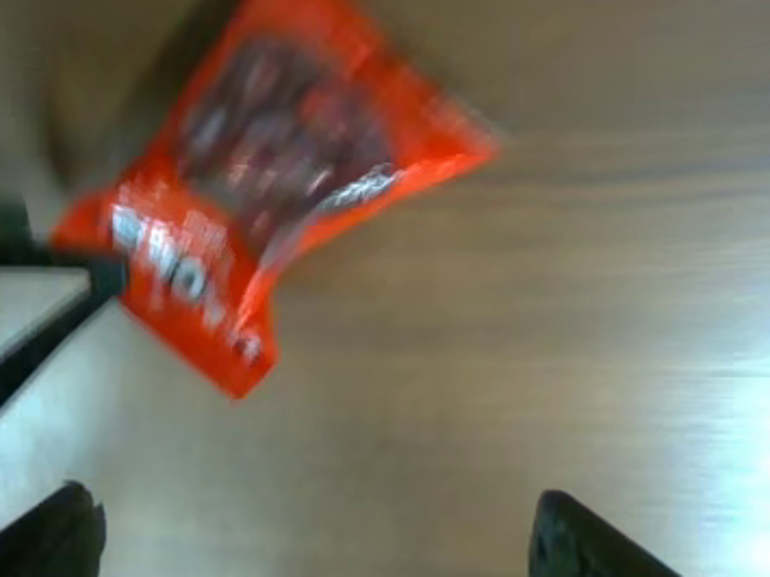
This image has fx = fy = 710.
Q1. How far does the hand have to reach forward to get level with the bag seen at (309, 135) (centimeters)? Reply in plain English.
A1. Along the tool axis, the bag seen at (309, 135) sits beyond the tool tip by 19.2 centimeters.

